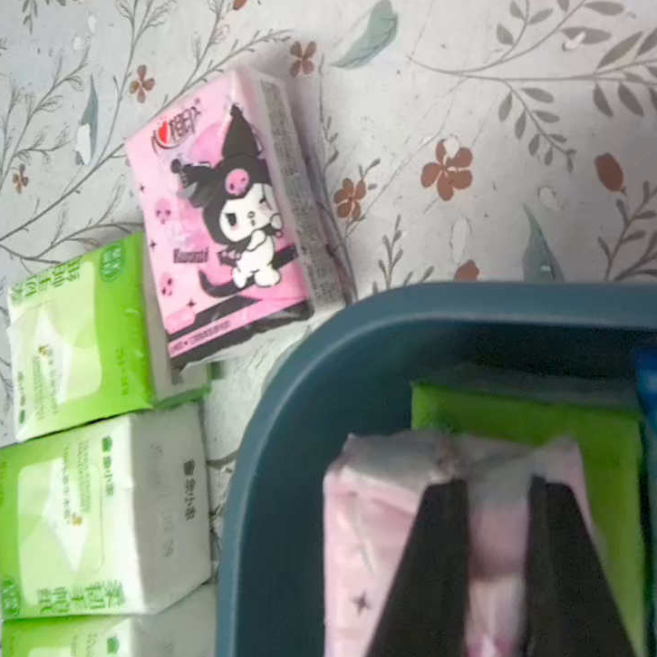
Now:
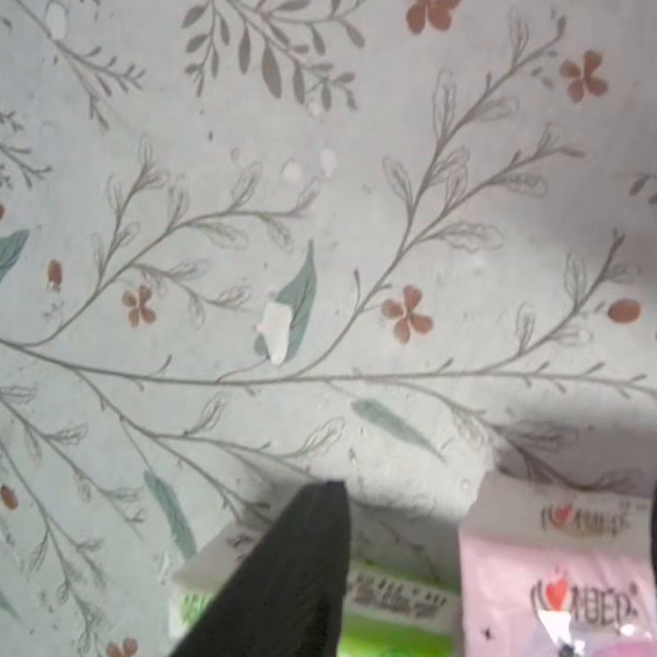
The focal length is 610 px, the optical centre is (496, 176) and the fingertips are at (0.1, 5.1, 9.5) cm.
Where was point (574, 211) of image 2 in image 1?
out of view
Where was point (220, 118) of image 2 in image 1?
[42, 36]
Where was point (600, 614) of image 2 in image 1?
[194, 135]
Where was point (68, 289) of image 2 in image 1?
out of view
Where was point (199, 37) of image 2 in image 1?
[27, 0]
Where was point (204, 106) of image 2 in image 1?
[34, 36]
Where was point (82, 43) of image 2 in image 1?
out of view
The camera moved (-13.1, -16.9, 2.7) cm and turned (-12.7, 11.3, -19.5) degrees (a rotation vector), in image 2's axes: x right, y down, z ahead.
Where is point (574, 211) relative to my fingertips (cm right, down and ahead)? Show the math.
Match in image 1: out of view, so can't triangulate
Estimated depth ≈ 15.6 cm
Right of the camera = (x - centre x) · depth / focal length = (574 - 496) · 15.6 / 610 = 2.0 cm
Down from the camera = (y - centre y) · depth / focal length = (211 - 176) · 15.6 / 610 = 0.9 cm
From the fingertips = (right, down, depth) - fingertips = (2.0, 0.9, 15.6) - (0.1, 5.1, 9.5) = (1.9, -4.2, 6.1) cm
Is that point where the fingertips would close? no
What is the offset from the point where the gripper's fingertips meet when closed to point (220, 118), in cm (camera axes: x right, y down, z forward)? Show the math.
Match in image 1: (42, 36)
Lens distortion: small
Without the rotation = (42, 36) rotated by (12.7, -11.3, 19.5) degrees = (-126, -386)
Disparity in y = -386 - 118 = -504 px
Pixels from centre = -386 - 176 = -562 px
Depth = (focal length · move down - pixels from centre · move ahead) / disparity = (610 · (-16.9) - (-562) · 2.7) / (-504) = (-10309 - (-1517.4)) / (-504) = -8791.6 / (-504) = 17.4 cm
Right of the camera = (x - centre x) · depth / focal length = (220 - 496) · 17.4 / 610 = -7.9 cm
Down from the camera = (y - centre y) · depth / focal length = (118 - 176) · 17.4 / 610 = -1.7 cm
From the fingertips = (right, down, depth) - fingertips = (-7.9, -1.7, 17.4) - (0.1, 5.1, 9.5) = (-8.0, -6.8, 7.9) cm
Is that point where the fingertips would close? no
